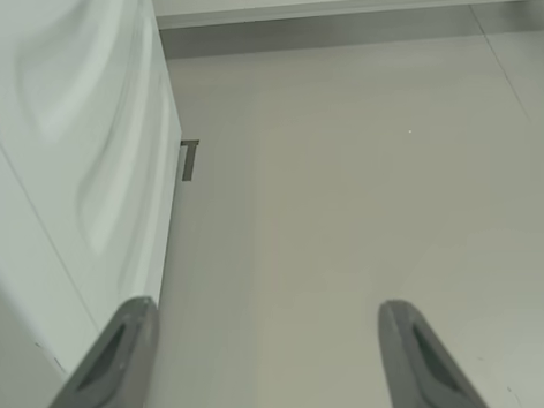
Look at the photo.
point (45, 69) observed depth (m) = 0.32
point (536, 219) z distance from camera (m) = 0.64
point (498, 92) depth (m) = 0.83
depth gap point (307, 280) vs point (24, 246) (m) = 0.31
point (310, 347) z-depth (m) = 0.53
